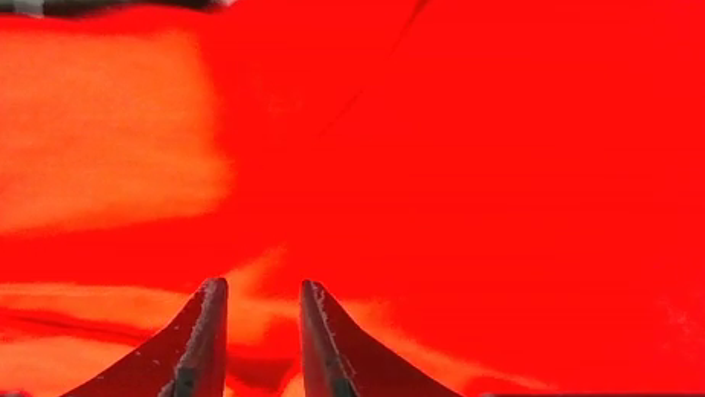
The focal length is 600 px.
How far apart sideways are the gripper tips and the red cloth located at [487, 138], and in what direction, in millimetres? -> 57 mm right
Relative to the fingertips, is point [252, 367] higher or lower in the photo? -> lower
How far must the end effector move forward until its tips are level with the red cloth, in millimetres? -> ~29 mm
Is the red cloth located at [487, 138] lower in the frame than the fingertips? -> no
